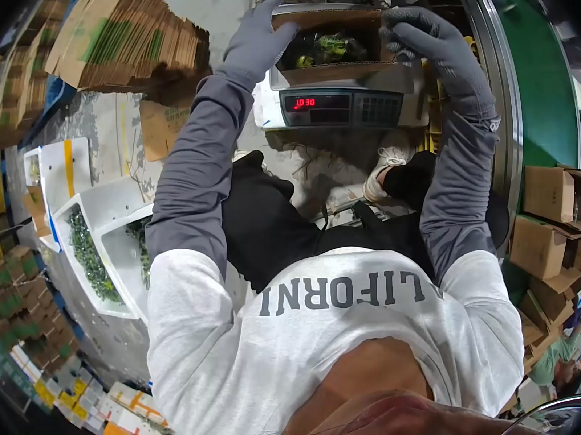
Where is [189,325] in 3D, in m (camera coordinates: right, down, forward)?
(-0.091, 0.097, 0.171)

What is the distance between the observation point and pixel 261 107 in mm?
543

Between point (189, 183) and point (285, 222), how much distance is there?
0.17 m

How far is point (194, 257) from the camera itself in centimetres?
21.8

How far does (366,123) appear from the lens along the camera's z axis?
495 millimetres

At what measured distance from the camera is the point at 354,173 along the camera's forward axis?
0.67 m

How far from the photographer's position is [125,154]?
715 millimetres

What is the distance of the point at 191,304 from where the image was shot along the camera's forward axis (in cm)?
18.4

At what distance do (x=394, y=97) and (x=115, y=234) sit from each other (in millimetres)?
876

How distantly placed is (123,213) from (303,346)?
767 millimetres

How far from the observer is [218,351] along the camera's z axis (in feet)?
0.52

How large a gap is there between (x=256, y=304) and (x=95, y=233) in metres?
0.63

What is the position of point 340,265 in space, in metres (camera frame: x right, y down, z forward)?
(0.057, 0.055, 0.249)

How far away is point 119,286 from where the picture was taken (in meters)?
0.57

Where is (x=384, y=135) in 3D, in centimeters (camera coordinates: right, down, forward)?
(27.8, -24.5, 58.8)

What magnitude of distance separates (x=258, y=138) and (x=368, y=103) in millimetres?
353

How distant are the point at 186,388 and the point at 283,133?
2.150ft

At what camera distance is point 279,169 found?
2.259 feet
